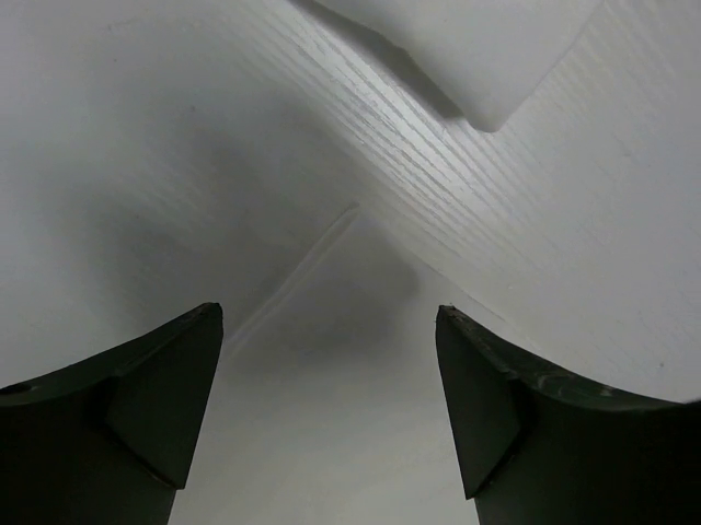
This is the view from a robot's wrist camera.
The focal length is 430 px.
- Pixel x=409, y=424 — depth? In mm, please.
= 205
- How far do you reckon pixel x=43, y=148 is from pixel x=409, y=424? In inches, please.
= 7.5
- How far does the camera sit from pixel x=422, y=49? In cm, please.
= 12.4
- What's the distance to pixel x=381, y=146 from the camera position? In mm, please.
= 162
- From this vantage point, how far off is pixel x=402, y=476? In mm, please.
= 216
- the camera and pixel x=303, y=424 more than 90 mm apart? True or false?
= True.
